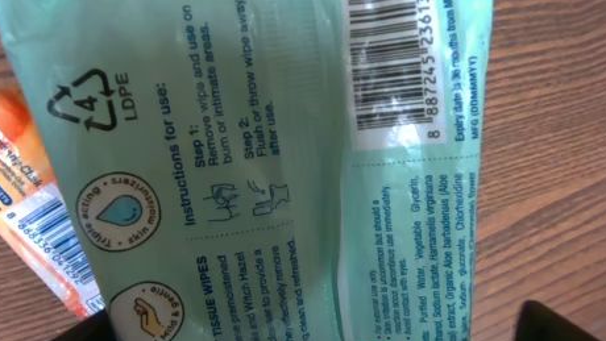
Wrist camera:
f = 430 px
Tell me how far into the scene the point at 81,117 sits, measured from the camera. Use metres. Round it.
0.07

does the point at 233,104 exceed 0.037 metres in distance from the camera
yep

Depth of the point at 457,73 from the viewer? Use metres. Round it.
0.07

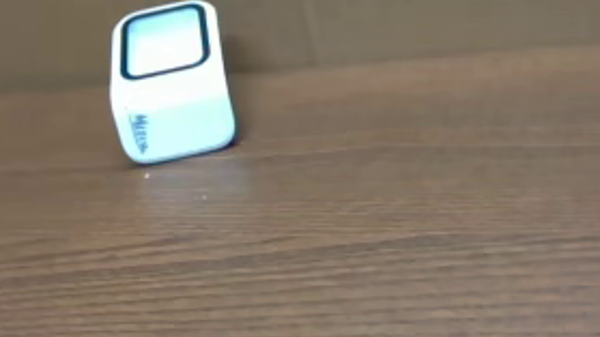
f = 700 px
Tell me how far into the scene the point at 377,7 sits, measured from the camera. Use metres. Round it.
0.61

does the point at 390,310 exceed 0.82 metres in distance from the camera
nope

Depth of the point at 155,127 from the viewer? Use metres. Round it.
0.52

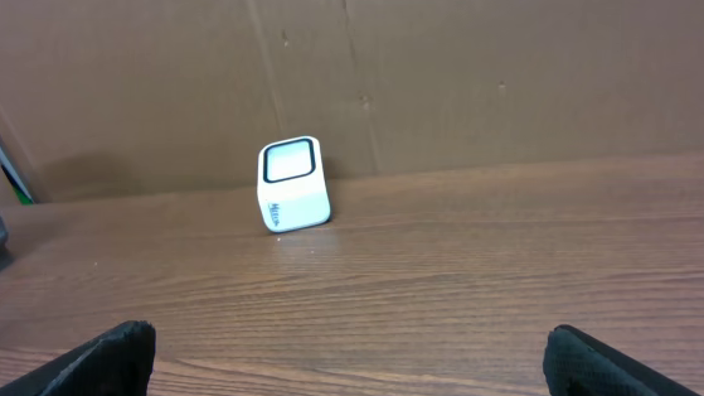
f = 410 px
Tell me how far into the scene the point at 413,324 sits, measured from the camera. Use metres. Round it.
0.35

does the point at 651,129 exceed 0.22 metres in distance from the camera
yep

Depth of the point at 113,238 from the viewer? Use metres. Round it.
0.64

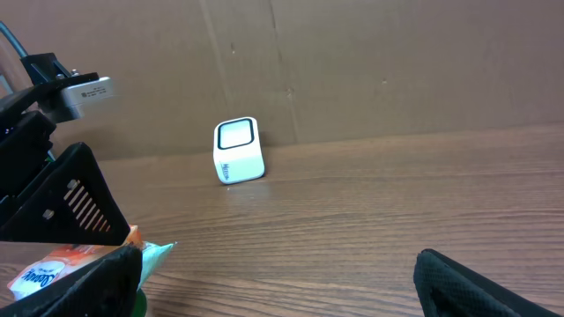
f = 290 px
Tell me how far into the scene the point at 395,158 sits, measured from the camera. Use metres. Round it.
0.51

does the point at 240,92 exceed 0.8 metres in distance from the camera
nope

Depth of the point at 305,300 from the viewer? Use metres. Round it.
0.29

